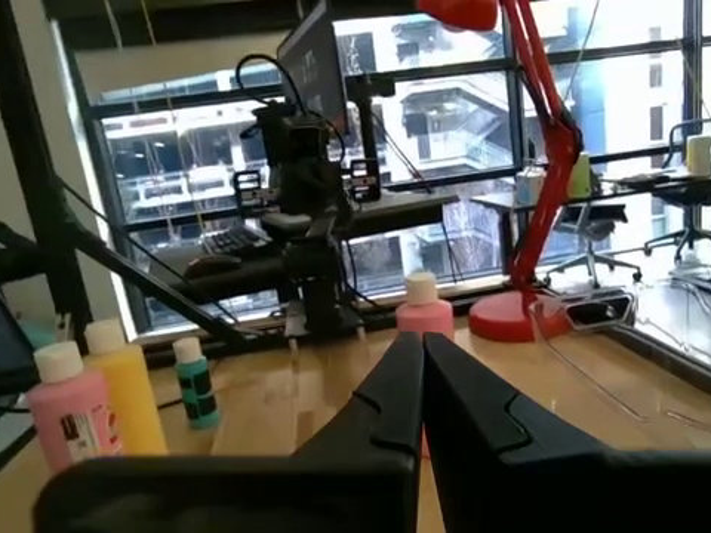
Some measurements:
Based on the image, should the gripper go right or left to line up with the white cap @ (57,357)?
Left.
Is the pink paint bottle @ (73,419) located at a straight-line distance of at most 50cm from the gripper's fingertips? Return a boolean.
True
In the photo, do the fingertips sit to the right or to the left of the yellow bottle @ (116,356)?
Right.
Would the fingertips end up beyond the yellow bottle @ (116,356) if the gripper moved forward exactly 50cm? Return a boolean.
True
